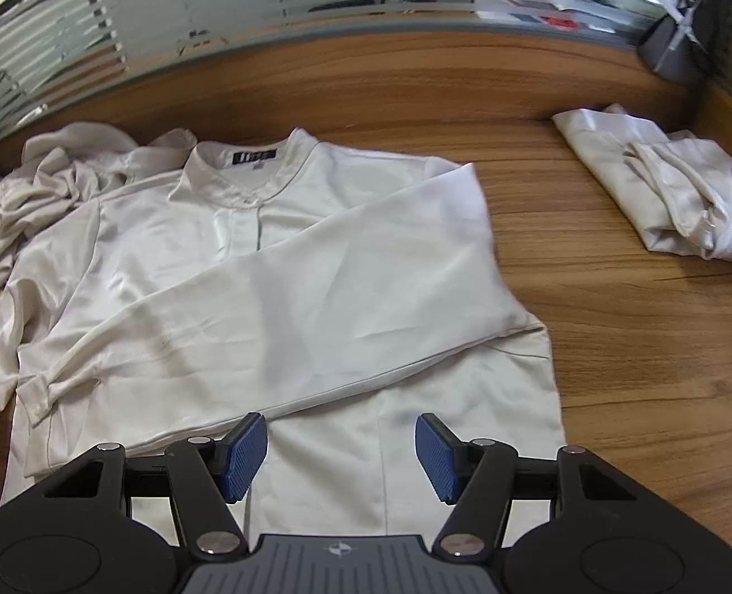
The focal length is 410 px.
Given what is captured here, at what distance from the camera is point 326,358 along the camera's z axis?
31.9cm

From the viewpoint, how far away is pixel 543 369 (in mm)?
292

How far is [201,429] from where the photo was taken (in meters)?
0.285

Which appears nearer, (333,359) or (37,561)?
(37,561)

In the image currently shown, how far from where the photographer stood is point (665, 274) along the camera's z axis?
1.124 ft

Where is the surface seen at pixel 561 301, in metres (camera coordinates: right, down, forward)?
(0.172, 0.002, 0.337)

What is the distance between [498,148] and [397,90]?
0.490 ft

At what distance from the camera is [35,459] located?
27.3 centimetres

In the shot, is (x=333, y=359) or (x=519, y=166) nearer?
(x=333, y=359)

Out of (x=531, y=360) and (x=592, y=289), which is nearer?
(x=531, y=360)

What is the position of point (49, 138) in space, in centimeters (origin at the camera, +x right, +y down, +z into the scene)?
(-47.3, -25.3, 46.1)

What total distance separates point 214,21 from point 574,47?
1.497 feet

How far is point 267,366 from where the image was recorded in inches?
12.46

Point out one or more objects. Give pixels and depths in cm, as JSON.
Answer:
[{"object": "folded cream garment", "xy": [672, 198], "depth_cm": 33.5}, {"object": "cream long-sleeved shirt", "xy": [265, 287], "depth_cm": 36.5}, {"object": "cuff", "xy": [38, 398], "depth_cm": 30.6}, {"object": "wooden table", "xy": [633, 338], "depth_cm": 30.7}]

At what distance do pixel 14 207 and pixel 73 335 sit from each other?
0.244 metres

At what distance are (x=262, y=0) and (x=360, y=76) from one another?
16.0 cm

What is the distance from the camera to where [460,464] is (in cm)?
9.2

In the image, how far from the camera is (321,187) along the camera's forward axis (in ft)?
1.453
